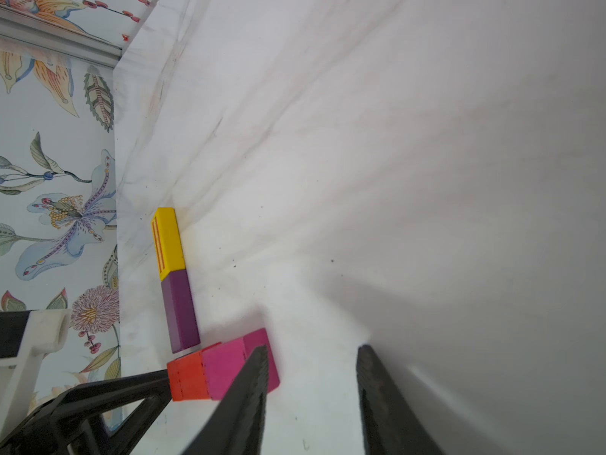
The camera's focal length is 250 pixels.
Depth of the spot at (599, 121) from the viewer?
5.0 centimetres.
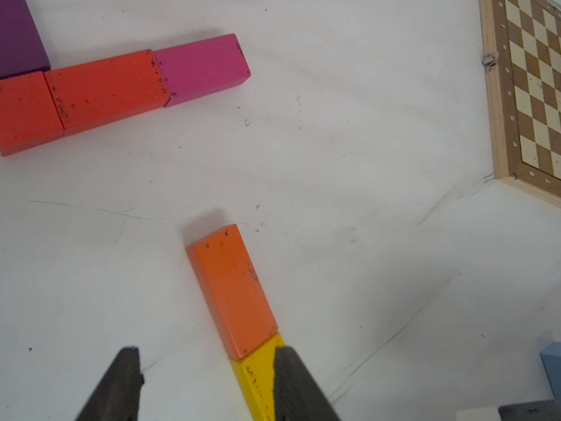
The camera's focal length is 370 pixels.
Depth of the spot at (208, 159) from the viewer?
22.0 centimetres.
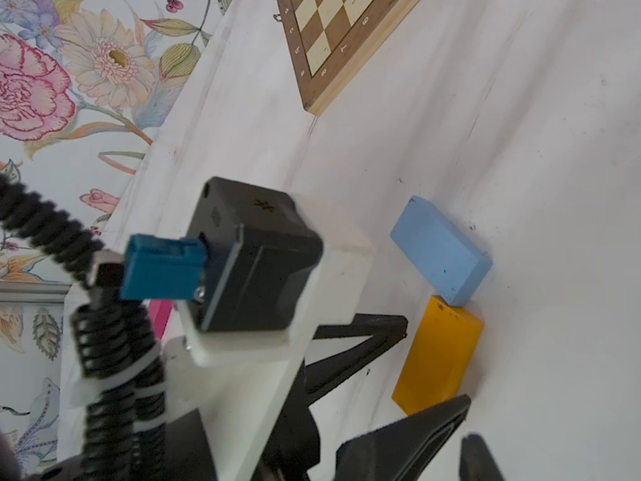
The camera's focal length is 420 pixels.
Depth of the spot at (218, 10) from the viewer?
59.6 centimetres.
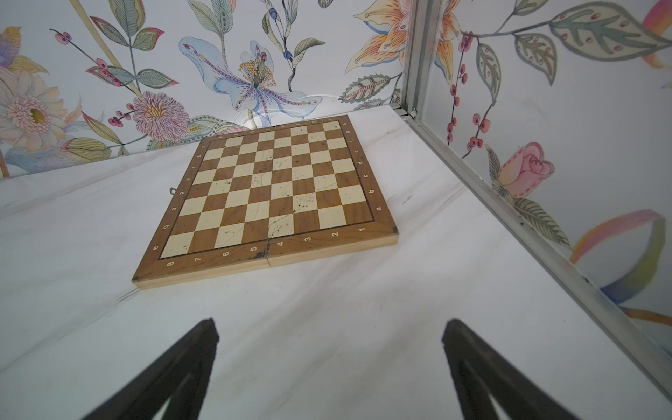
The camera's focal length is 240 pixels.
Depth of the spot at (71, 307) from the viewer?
20.9 centimetres.
